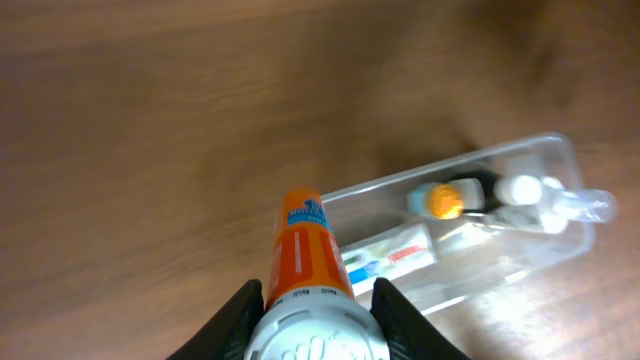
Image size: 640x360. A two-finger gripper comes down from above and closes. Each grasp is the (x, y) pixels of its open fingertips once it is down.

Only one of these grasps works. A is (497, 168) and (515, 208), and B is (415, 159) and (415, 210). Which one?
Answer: A

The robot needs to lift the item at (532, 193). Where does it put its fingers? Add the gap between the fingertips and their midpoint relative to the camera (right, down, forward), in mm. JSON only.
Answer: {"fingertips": [[494, 163], [504, 221]], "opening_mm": 61, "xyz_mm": [188, 12, 340]}

